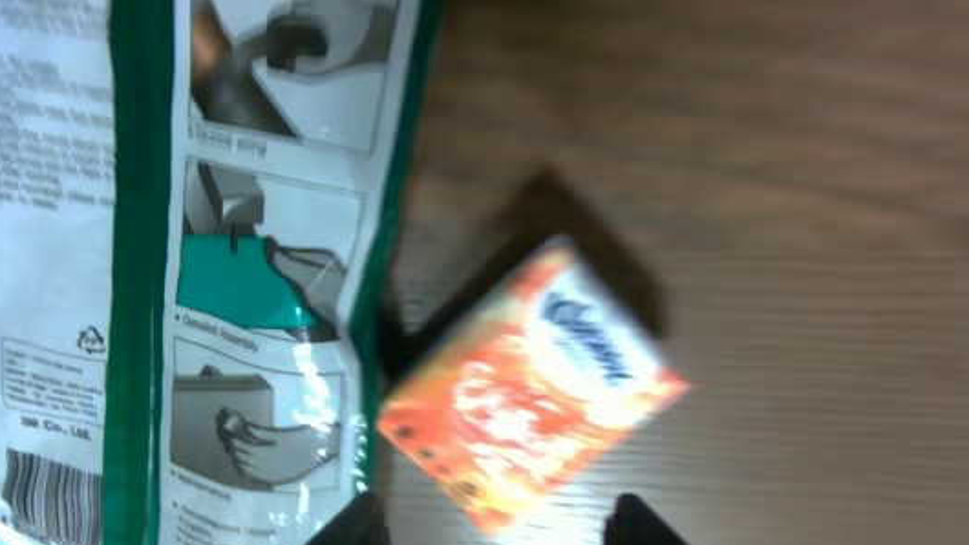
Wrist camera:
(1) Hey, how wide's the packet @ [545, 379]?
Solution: The width across the packet @ [545, 379] works out to 2.7in.
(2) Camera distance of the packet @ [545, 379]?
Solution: The packet @ [545, 379] appears at a camera distance of 6.1in.
